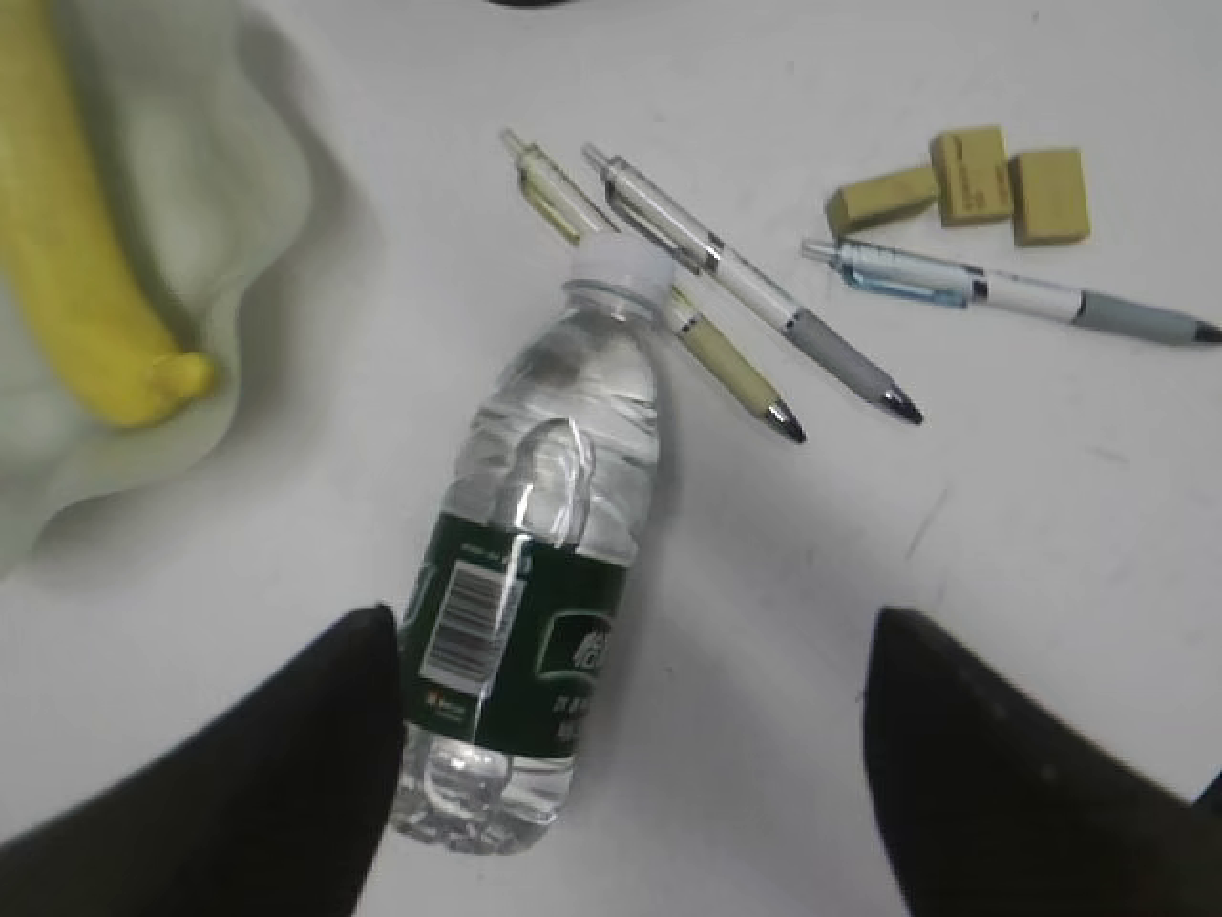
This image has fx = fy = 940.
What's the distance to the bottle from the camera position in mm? about 249 millimeters
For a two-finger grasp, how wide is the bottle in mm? about 56 millimeters
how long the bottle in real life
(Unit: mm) about 182 millimeters
